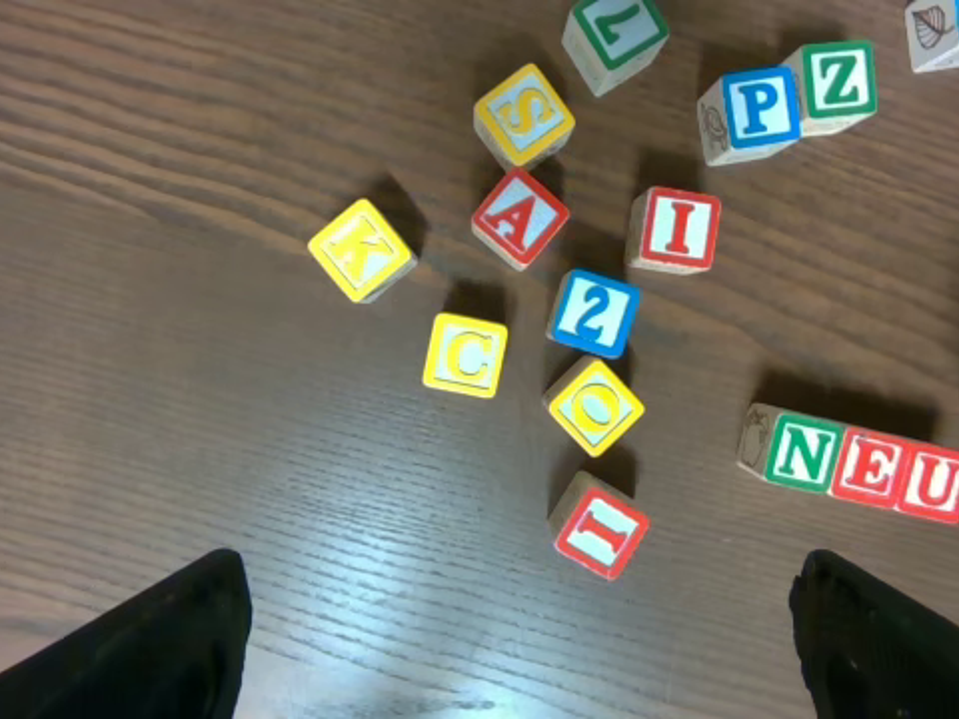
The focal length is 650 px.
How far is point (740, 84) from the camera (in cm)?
25.7
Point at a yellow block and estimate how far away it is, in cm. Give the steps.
Position in the image: (468, 340)
Opposite edges: (430, 348), (503, 363)
Apparent span = sqrt((503 - 430)^2 + (363 - 348)^2) = 75 px
Physical span ≈ 2.9 cm
Depth = focal length * physical span / apparent span = 650 * 2.9 / 75 = 25.1 cm
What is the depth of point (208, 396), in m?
0.283
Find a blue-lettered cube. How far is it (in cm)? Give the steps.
Position in the image: (598, 300)
Opposite edges: (555, 300), (629, 325)
Apparent span = sqrt((629 - 555)^2 + (325 - 300)^2) = 78 px
Physical span ≈ 3.1 cm
Depth = focal length * physical span / apparent span = 650 * 3.1 / 78 = 25.8 cm
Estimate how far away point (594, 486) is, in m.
0.268
